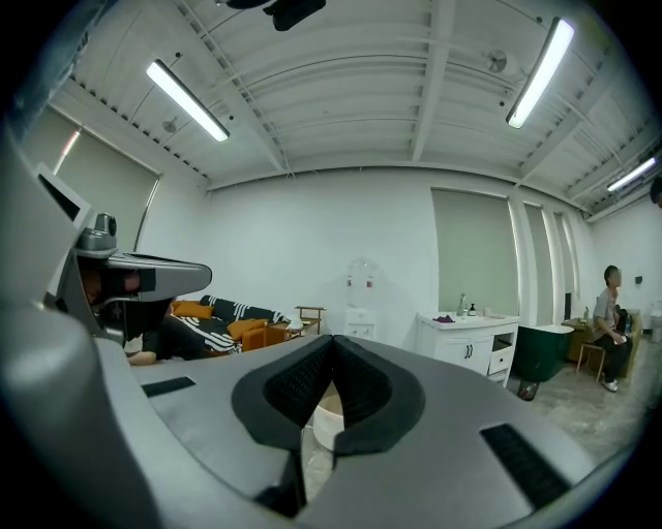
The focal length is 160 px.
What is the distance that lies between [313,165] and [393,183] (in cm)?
117.0

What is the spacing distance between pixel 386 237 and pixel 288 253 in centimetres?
131.2

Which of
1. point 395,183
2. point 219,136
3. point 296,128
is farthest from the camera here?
point 395,183

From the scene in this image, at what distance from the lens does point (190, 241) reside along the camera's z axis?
2.511m

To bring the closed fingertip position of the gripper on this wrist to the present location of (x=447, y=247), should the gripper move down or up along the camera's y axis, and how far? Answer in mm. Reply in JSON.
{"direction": "up", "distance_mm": 180}

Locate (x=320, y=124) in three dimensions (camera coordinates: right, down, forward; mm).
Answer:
(-163, -1630, 1559)

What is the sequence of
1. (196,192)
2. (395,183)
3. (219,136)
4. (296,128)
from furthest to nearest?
(196,192)
(395,183)
(296,128)
(219,136)

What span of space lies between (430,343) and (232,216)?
3.409 metres

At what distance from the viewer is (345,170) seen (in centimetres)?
215.1

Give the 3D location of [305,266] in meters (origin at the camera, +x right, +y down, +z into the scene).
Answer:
(-0.362, 0.110, 2.006)

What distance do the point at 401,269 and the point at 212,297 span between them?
9.550 feet

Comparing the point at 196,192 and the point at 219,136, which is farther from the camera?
the point at 196,192

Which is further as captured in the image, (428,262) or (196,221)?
(196,221)

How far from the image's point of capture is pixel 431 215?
1762mm

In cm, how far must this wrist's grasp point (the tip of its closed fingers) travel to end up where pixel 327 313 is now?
183.3

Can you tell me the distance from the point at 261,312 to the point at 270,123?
2476 mm

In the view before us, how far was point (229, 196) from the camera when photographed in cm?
264.6

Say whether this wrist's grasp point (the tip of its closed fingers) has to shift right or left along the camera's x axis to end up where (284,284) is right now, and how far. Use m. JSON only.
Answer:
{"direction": "left", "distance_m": 0.642}

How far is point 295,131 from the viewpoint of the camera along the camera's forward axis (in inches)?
65.80

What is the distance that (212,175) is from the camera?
2461mm

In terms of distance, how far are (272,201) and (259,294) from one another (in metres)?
1.464

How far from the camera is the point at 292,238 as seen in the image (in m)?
2.128

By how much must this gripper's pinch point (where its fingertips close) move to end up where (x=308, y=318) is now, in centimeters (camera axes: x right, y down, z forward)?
(-28.2, 66.4, 163.4)

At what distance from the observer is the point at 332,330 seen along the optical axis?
1.773 meters

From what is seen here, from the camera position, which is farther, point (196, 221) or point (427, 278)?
point (196, 221)

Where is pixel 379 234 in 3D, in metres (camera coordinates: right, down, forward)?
(0.563, -0.292, 1.867)

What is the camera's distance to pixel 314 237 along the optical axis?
6.739ft
